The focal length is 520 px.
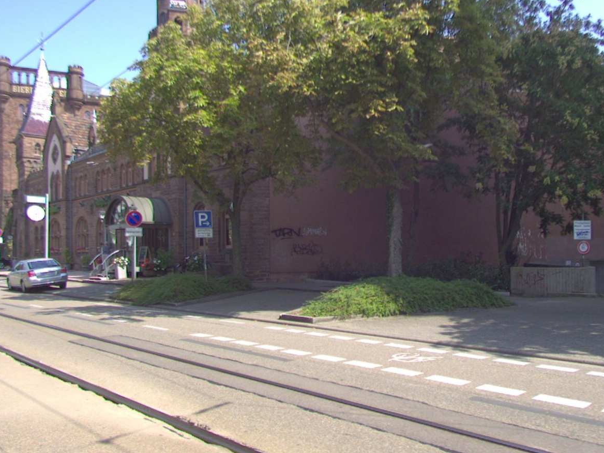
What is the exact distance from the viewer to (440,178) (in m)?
22.1

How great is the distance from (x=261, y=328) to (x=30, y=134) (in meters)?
46.2

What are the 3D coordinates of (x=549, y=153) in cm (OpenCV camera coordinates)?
(798, -230, 1593)

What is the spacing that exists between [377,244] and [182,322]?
14860 millimetres

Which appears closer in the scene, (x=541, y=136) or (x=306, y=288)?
(x=541, y=136)

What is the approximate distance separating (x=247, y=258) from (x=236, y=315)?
10.5 metres

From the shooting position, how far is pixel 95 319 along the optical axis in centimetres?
1361

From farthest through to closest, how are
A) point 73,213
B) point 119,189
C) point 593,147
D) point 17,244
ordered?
point 17,244
point 73,213
point 119,189
point 593,147

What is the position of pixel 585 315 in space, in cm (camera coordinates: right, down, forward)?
(662, 202, 1132)

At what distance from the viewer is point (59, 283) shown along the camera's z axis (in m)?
25.0

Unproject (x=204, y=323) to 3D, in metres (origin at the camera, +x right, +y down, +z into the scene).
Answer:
(-2.30, 2.26, 12.58)

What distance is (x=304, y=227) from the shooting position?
25042 mm

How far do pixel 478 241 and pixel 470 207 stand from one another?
187cm

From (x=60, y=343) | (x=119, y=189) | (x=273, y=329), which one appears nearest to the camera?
(x=60, y=343)

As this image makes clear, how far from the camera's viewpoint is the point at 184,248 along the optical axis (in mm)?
28595

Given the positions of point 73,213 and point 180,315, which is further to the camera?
point 73,213

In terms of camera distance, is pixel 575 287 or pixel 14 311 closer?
pixel 575 287

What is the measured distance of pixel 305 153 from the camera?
665 inches

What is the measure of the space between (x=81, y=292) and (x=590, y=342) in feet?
71.0

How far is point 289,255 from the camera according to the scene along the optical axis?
24.7 metres

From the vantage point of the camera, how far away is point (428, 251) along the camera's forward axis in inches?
1051

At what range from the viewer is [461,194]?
82.7 feet

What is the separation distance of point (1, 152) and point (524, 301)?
6466 centimetres
